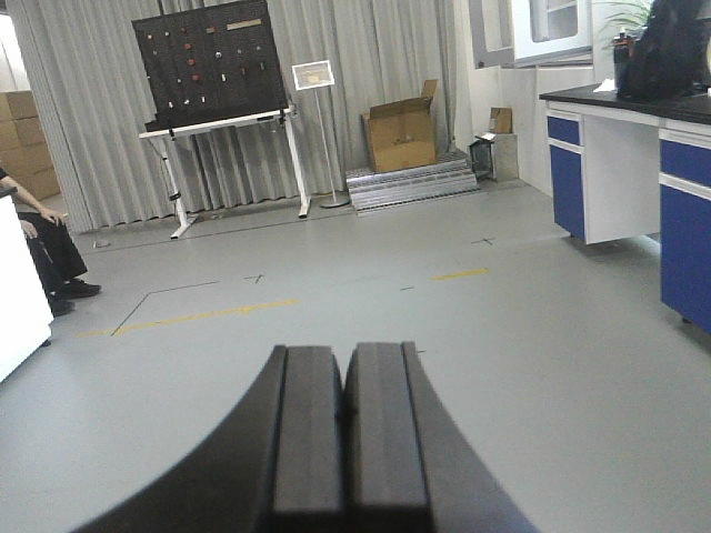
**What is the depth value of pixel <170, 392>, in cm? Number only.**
202

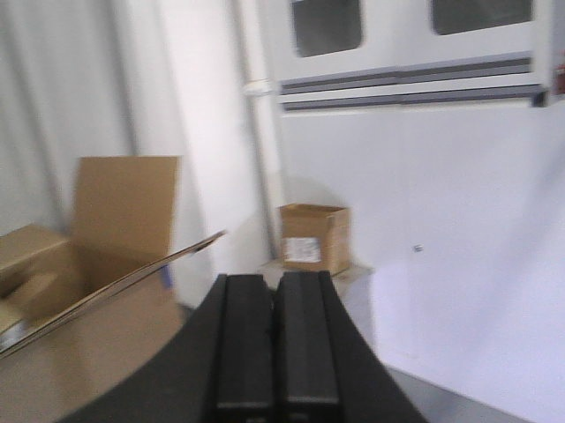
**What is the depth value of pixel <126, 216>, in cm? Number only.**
99

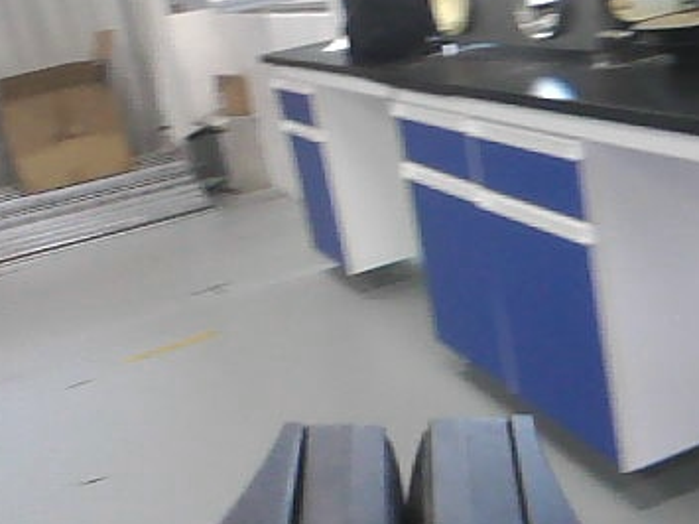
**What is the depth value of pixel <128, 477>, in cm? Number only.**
219

